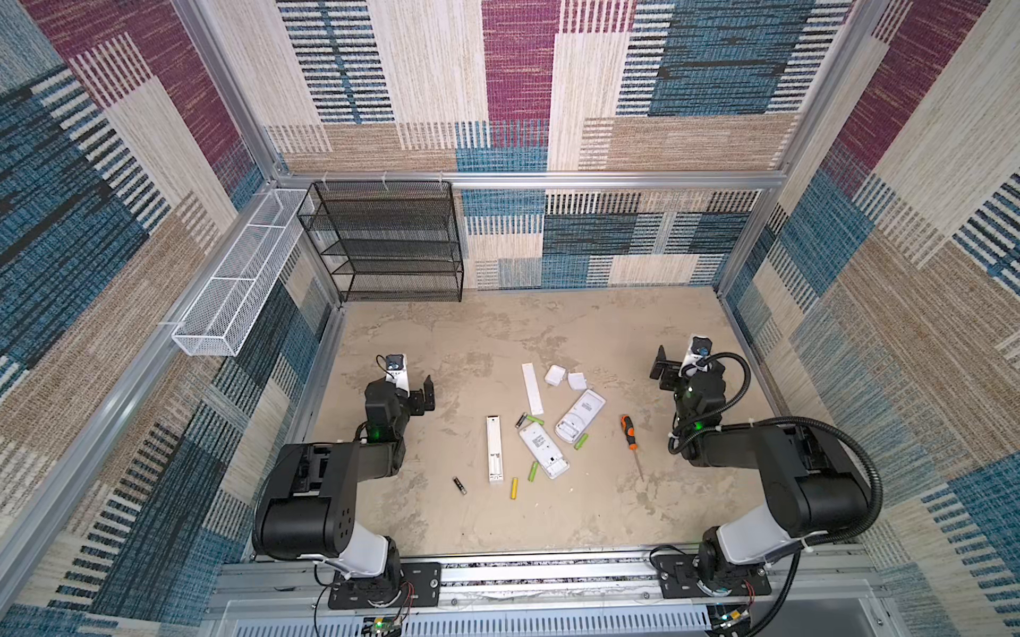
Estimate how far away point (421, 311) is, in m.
1.198
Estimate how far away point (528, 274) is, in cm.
124.6
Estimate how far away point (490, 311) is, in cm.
119.1
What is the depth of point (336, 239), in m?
1.083
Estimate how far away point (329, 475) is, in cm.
47.7
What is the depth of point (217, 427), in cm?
76.5
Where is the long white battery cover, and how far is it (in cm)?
(529, 373), 105.2 cm
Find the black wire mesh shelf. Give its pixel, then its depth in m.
(374, 240), 1.122 m
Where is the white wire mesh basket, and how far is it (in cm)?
(231, 296), 75.0 cm
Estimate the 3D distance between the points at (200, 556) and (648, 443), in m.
0.905
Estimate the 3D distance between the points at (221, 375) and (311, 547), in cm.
50.3
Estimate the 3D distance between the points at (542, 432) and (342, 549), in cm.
54.2
